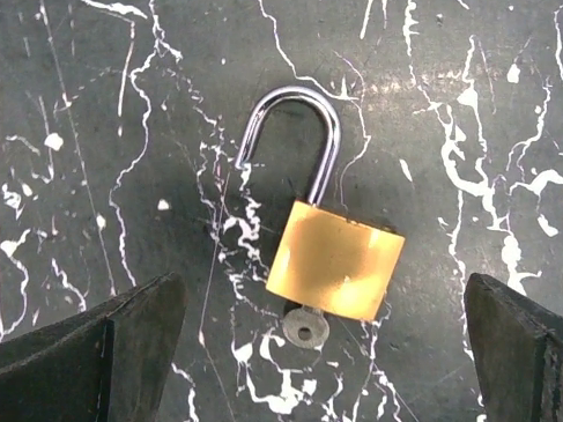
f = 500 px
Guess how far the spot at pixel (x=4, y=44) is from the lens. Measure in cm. 20.9 centimeters.
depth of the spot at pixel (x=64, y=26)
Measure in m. 0.206 meters.
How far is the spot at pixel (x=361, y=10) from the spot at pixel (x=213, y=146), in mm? 80 millimeters.
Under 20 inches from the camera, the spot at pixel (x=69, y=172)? Yes.
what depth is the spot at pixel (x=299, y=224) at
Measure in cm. 20.0 centimeters.
